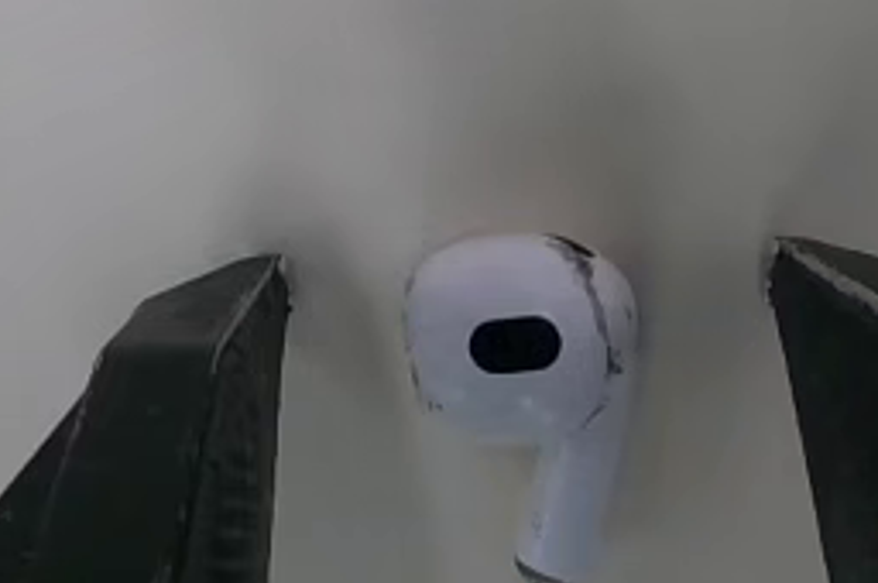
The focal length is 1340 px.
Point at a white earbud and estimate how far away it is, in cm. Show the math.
Pixel: (516, 317)
Opposite edges: (440, 413), (629, 413)
Size in the image = 629 - 440 = 189 px
Actual size ≈ 1.5 cm
Depth = focal length · actual size / size in the image = 1340 · 1.5 / 189 = 10.6 cm
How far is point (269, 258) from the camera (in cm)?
10.4
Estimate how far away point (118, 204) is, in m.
0.11
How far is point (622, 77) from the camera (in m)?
0.10
